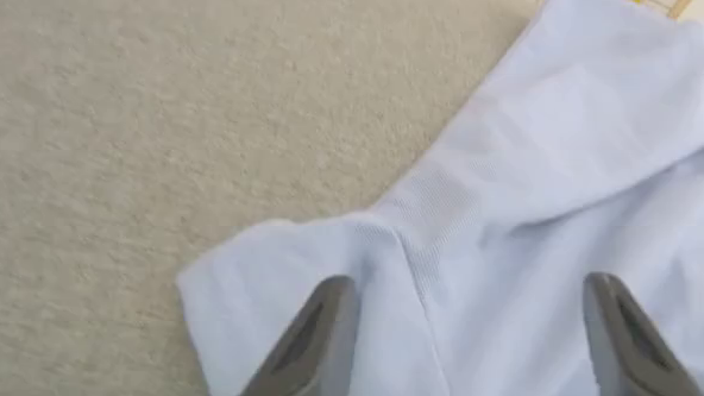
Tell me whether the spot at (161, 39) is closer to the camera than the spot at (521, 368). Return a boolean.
false
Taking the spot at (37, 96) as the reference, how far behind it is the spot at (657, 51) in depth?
By about 9.4 centimeters.
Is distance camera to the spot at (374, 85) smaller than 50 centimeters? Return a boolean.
true
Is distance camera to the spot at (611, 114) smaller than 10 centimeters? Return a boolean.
false
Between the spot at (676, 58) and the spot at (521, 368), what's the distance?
Around 23.1 centimeters.
